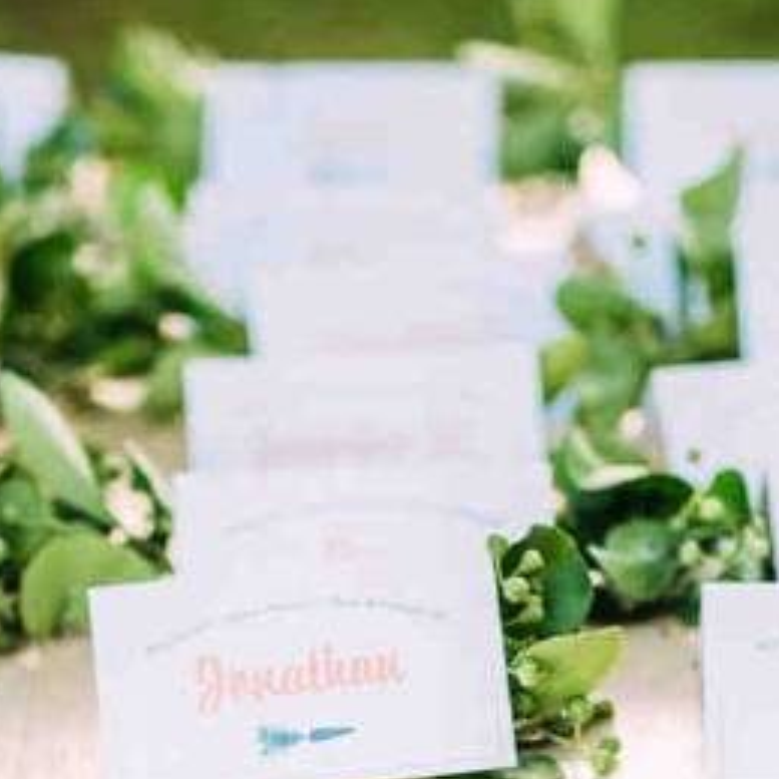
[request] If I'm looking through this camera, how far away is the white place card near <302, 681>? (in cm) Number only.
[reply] 88.0
